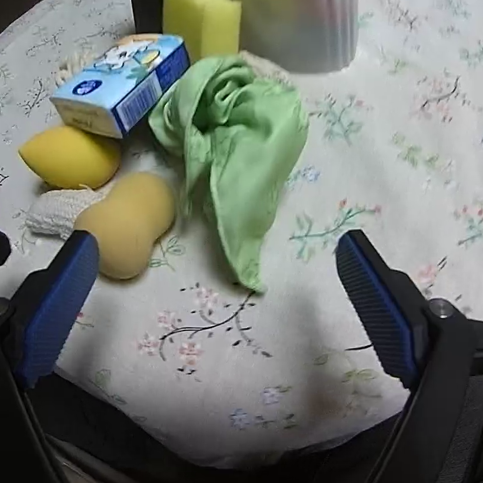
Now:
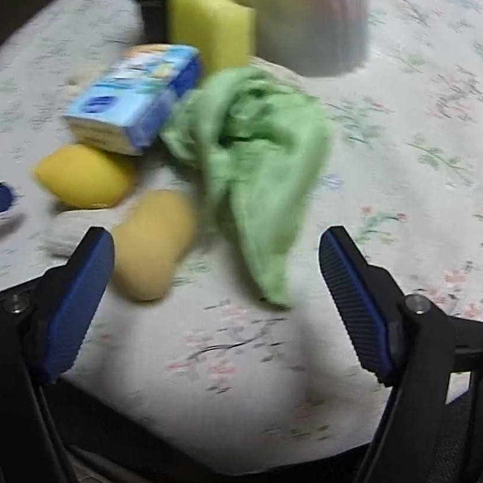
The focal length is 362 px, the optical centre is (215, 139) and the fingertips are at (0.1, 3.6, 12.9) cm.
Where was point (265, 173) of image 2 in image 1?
[240, 157]
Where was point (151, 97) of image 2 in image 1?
[136, 82]
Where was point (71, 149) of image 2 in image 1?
[57, 130]
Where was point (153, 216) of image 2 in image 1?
[132, 198]
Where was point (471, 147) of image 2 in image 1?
[452, 148]
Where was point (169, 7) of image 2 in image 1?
[164, 1]
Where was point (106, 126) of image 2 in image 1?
[92, 108]
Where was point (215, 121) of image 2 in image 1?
[194, 103]
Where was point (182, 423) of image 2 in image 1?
[150, 404]
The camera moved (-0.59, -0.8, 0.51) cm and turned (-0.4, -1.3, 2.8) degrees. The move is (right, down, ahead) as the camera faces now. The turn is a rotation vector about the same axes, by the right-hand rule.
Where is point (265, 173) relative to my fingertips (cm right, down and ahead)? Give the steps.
Same point in image 1: (240, 157)
Lens distortion: small
Without the rotation = (240, 157) rotated by (0.4, 1.3, -2.8) degrees = (249, 153)
Shift in y = 153 − 173 = -20 px
Pixels from centre = 153 − 139 = 14 px
Depth = (focal length × move down − pixels from centre × move ahead) ÷ shift = (362 × (-0.8) − 14 × 0.51) ÷ (-20) = (-289.6 − 7.14) ÷ (-20) = -296.74 ÷ (-20) = 14.8 cm
Right of the camera = (x − centre x) × depth ÷ focal length = (265 − 215) × 14.8 ÷ 362 = 2.0 cm
Down from the camera = (y − centre y) × depth ÷ focal length = (173 − 139) × 14.8 ÷ 362 = 1.4 cm
Offset = (right, down, depth) − fingertips = (2.0, 1.4, 14.8) − (0.1, 3.6, 12.9) = (1.9, -2.2, 1.9) cm
Between the fingers? no
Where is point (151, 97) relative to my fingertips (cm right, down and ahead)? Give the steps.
Same point in image 1: (136, 82)
Lens distortion: small
Without the rotation = (136, 82) rotated by (0.4, 1.3, -2.8) degrees = (142, 83)
Shift in y = 83 − 97 = -14 px
Pixels from centre = 83 − 139 = -56 px
Depth = (focal length × move down − pixels from centre × move ahead) ÷ shift = (362 × (-0.8) − (-56) × 0.51) ÷ (-14) = (-289.6 − (-28.56)) ÷ (-14) = -261.04 ÷ (-14) = 18.6 cm
Right of the camera = (x − centre x) × depth ÷ focal length = (151 − 215) × 18.6 ÷ 362 = -3.3 cm
Down from the camera = (y − centre y) × depth ÷ focal length = (97 − 139) × 18.6 ÷ 362 = -2.2 cm
Offset = (right, down, depth) − fingertips = (-3.3, -2.2, 18.6) − (0.1, 3.6, 12.9) = (-3.4, -5.8, 5.7) cm
Between the fingers? no
